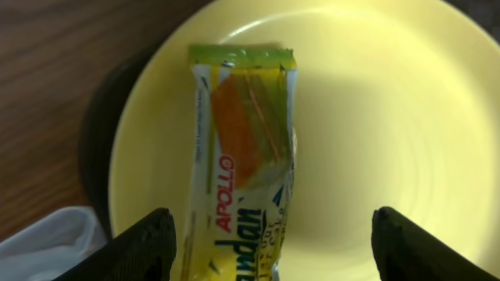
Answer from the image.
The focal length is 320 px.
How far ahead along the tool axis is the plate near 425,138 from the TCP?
~5.9 centimetres
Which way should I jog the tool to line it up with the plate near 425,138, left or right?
right
